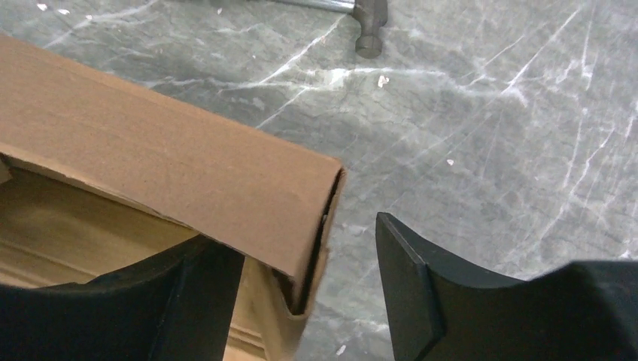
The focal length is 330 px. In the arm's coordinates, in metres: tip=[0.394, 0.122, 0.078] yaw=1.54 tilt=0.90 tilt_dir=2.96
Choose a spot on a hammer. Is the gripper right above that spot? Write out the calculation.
Hammer: at (369, 49)
Where the gripper would land: (312, 219)
Error right in the picture ≈ 0.043 m
Error up in the picture ≈ 0.103 m
Picture right, in the arm's axes = (cos(yaw), sin(yaw)) = (cos(1.54), sin(1.54)) = (0.031, 1.000)
Picture up, in the arm's axes = (-sin(yaw), cos(yaw)) = (-1.000, 0.031)
Move = error right × picture right + error up × picture up = 0.043 × (0.031, 1.000) + 0.103 × (-1.000, 0.031) = (-0.102, 0.046) m
New position = tip + move = (0.394, 0.122) + (-0.102, 0.046) = (0.292, 0.168) m
Distance to move = √((-0.102)² + 0.046²) = 0.112 m
Lined up (within 0.02 m)? 0.112 ≥ 0.02, so no
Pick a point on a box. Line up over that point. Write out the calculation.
Box: at (138, 172)
Where the gripper would land: (312, 219)
Error right in the picture ≈ -0.057 m
Error up in the picture ≈ 0.019 m
Picture right, in the arm's axes = (cos(yaw), sin(yaw)) = (cos(1.54), sin(1.54)) = (0.031, 1.000)
Picture up, in the arm's axes = (-sin(yaw), cos(yaw)) = (-1.000, 0.031)
Move = error right × picture right + error up × picture up = -0.057 × (0.031, 1.000) + 0.019 × (-1.000, 0.031) = (-0.021, -0.056) m
New position = tip + move = (0.394, 0.122) + (-0.021, -0.056) = (0.373, 0.066) m
Distance to move = √((-0.021)² + (-0.056)²) = 0.060 m
Lined up before the move (within 0.02 m)? 0.060 ≥ 0.02, so no
